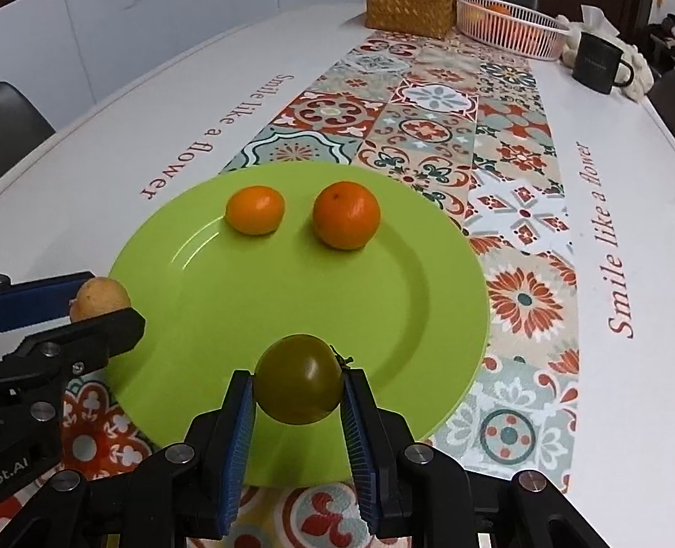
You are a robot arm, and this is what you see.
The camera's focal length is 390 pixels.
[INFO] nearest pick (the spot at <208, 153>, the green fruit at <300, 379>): green fruit at <300, 379>
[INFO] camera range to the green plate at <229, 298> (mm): 216
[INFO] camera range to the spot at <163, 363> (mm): 179
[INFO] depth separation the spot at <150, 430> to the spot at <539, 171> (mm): 175
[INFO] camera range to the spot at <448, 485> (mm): 65
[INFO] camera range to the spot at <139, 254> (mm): 217
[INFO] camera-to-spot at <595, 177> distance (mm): 327
